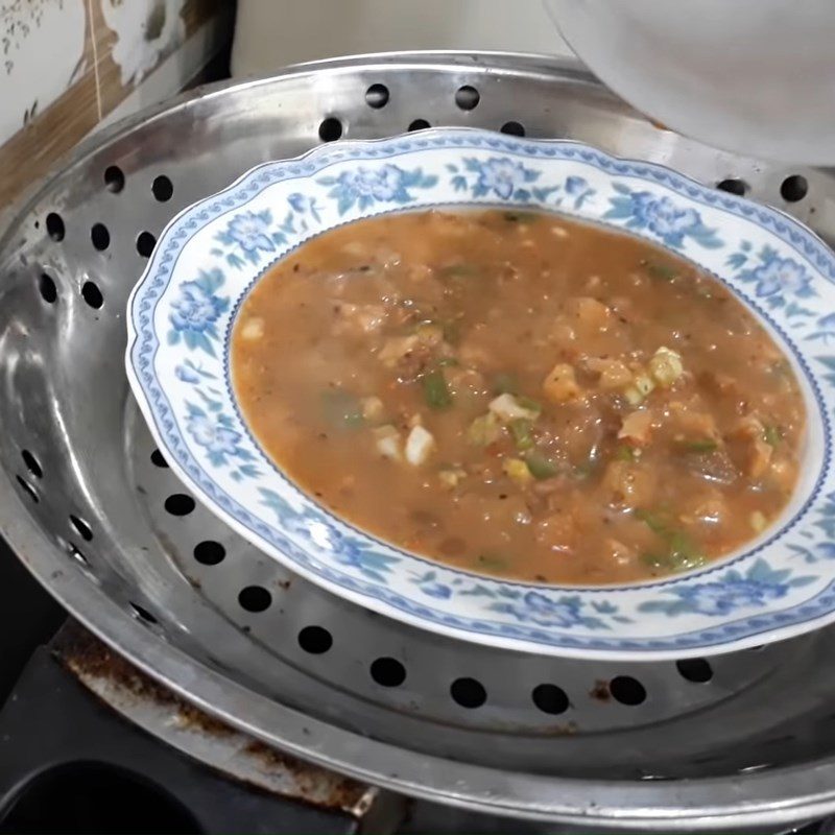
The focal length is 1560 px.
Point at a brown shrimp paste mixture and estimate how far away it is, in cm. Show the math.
Location: (520, 395)
Edges: (236, 336), (795, 453)
Size in the image = √((795 − 236)² + (453 − 336)²) = 571 px
Actual size ≈ 16.0 cm
Depth = focal length × actual size / size in the image = 1560 × 16.0 / 571 = 43.7 cm
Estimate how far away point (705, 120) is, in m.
0.399
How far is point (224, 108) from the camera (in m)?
0.492
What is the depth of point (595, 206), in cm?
49.8
